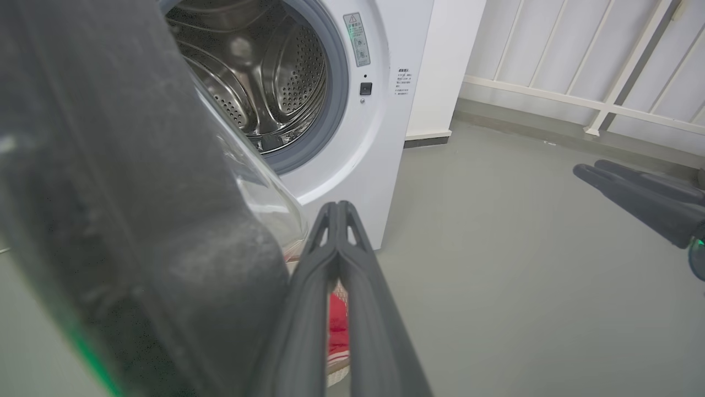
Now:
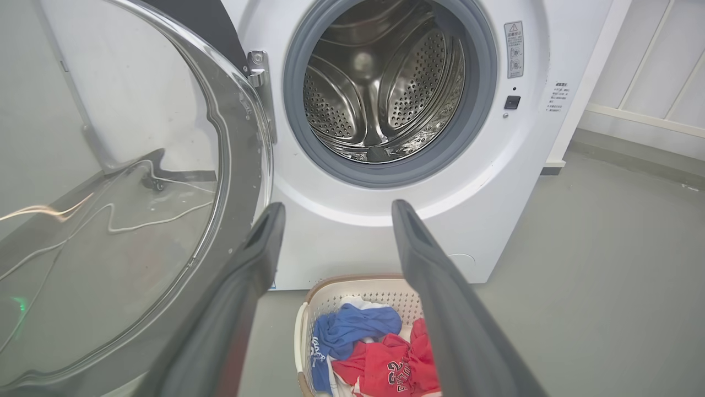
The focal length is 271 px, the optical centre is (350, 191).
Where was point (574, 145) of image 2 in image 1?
[459, 115]
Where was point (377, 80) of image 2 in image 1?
[258, 67]
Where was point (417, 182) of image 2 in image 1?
[298, 167]
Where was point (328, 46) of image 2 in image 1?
[195, 32]
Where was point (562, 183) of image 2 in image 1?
[449, 151]
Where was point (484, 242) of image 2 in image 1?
[370, 214]
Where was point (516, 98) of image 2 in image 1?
[369, 84]
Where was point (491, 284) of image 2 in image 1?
[386, 249]
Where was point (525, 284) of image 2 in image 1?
[415, 243]
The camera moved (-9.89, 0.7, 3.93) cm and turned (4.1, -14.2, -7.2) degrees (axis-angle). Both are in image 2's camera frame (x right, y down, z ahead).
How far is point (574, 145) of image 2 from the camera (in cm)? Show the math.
Match in image 1: (459, 115)
Lens distortion: too large to triangulate
Estimated depth ~ 148.0 cm
